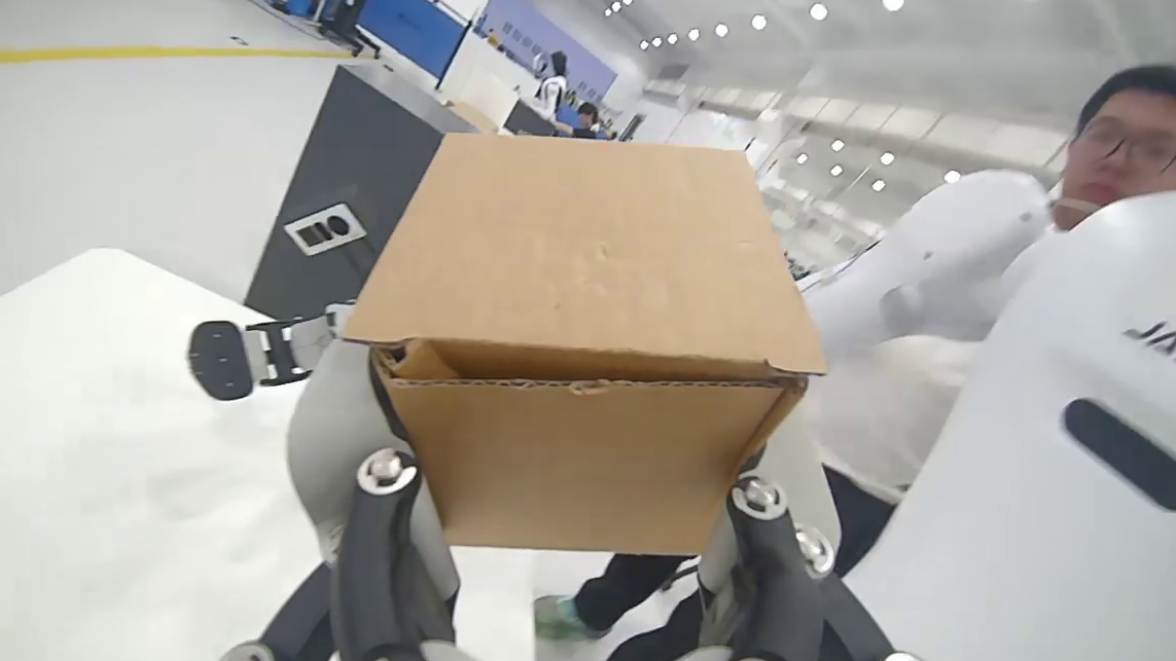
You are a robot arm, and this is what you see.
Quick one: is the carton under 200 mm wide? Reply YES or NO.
YES
